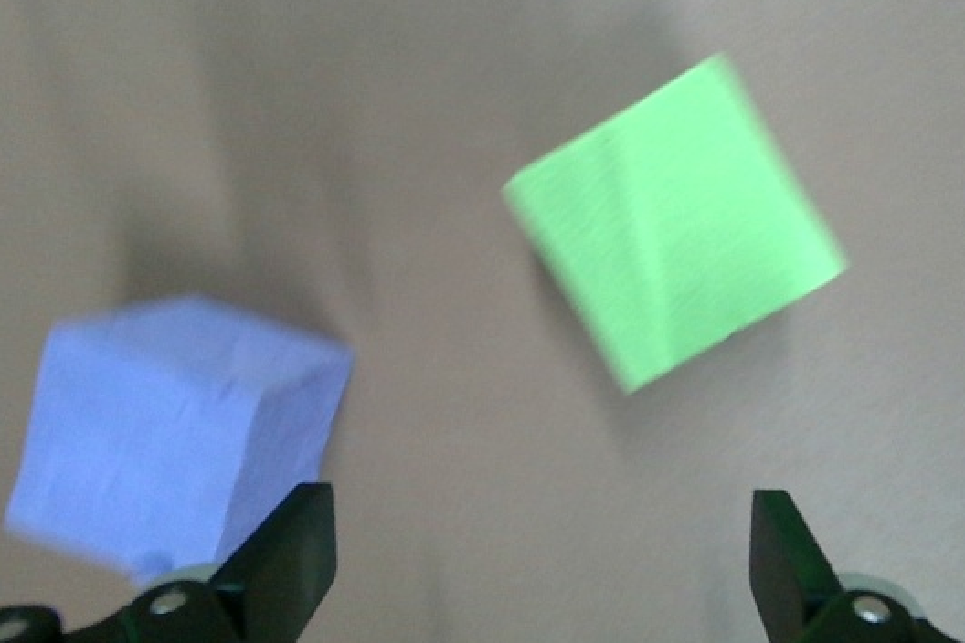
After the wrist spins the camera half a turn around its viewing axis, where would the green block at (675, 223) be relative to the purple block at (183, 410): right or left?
Left
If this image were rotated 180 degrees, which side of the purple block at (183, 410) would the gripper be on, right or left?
Left
